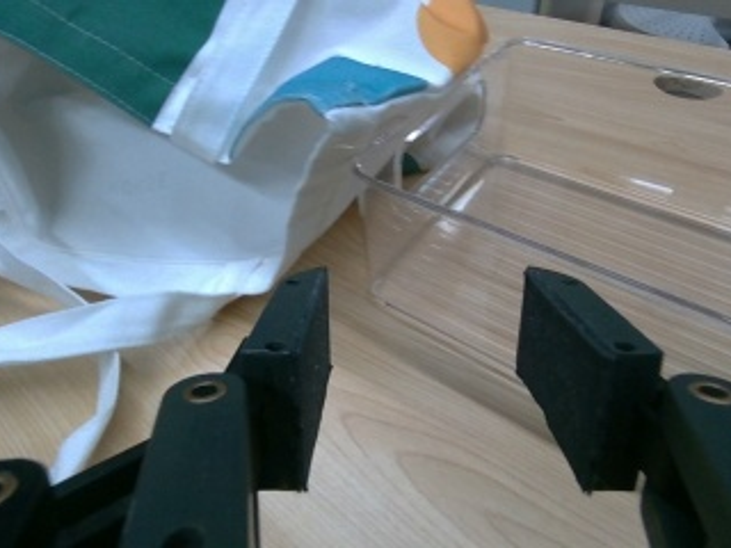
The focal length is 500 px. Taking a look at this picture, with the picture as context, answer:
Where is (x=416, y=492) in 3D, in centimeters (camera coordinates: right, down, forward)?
(1.9, 8.1, 18.4)

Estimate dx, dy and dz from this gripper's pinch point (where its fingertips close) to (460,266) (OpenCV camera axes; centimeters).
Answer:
(3.8, -1.1, 15.1)

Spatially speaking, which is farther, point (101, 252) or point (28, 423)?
point (101, 252)

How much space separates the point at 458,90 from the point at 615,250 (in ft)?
0.397

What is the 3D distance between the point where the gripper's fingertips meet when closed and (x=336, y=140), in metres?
0.087

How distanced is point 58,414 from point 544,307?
21.9 cm

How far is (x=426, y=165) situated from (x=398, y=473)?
0.167 meters

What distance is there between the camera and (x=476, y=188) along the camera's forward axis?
309 mm

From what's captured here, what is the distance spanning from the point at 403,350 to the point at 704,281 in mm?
158

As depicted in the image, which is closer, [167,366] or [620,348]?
[620,348]

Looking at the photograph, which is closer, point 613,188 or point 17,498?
point 17,498

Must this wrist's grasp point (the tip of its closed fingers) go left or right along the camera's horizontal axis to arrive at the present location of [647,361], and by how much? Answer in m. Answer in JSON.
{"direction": "right", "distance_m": 0.027}

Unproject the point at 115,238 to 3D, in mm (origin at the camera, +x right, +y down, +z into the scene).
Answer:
(-146, -21, 295)

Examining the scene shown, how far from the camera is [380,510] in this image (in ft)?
0.593

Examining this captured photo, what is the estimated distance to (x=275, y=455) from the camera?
7.8 cm

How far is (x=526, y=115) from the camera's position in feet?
1.208

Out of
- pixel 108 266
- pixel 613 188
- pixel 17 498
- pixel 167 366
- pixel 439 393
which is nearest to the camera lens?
pixel 17 498

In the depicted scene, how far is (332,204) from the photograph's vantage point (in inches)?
8.71

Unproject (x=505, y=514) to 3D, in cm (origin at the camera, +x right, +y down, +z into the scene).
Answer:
(5.0, 8.7, 17.6)

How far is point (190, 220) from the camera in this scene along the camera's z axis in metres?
0.289

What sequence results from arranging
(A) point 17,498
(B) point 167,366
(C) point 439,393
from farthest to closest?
(B) point 167,366 → (C) point 439,393 → (A) point 17,498

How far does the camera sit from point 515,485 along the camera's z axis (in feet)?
0.599

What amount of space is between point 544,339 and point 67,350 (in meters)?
0.202

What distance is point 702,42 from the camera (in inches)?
60.92

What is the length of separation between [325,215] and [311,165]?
0.047 metres

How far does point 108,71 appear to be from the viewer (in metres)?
0.236

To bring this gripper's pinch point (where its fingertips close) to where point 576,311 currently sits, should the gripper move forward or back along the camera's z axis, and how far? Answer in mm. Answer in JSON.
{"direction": "back", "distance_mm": 30}
